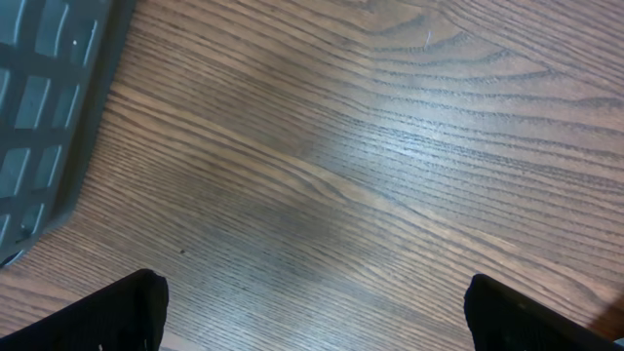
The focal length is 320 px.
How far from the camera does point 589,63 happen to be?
21.1 centimetres

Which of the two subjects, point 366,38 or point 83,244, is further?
point 83,244

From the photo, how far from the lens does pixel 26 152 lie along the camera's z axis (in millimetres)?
155

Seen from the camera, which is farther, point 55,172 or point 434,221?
point 434,221

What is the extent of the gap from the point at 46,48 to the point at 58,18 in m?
0.015

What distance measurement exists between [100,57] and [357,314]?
244mm

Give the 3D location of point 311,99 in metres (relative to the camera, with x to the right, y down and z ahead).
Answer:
(-0.001, -0.053, 0.219)

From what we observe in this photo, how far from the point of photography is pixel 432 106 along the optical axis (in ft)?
0.712

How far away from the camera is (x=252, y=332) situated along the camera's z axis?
240 millimetres

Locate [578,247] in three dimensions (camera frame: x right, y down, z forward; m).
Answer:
(0.191, 0.051, 0.225)

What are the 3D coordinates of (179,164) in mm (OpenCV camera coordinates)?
(-95, -9, 226)

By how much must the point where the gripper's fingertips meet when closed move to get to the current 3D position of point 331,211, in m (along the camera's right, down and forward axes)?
(0.014, -0.009, 0.132)

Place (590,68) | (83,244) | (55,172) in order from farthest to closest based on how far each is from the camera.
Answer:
1. (83,244)
2. (590,68)
3. (55,172)

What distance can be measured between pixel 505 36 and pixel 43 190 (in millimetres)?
302

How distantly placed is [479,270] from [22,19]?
0.956 feet

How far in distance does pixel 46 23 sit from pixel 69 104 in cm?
4.7

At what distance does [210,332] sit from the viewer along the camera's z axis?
24.1 cm

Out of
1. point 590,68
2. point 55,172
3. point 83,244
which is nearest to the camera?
point 55,172

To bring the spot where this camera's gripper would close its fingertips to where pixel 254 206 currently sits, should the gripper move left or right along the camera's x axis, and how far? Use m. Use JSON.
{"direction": "left", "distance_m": 0.041}

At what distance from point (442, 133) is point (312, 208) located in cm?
10.4

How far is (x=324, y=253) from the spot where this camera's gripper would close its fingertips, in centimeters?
13.8

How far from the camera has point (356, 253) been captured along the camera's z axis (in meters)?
0.230

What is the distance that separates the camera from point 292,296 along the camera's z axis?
0.235 m

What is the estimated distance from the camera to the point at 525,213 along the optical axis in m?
0.224

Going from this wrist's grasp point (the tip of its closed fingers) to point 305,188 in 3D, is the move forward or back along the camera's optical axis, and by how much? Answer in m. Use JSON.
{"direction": "forward", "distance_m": 0.130}

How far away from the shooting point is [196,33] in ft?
0.706
